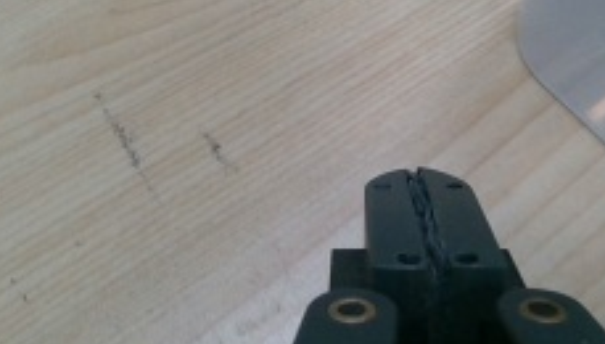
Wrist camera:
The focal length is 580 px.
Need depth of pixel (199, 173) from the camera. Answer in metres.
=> approximately 0.165 m
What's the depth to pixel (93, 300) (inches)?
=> approximately 6.1 in
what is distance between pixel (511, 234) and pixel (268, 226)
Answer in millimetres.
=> approximately 64 mm
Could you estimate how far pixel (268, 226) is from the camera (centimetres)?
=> approximately 15.6 cm
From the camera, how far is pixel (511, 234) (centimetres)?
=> approximately 14.6 cm
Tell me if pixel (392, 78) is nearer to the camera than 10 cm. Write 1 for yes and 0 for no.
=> 0
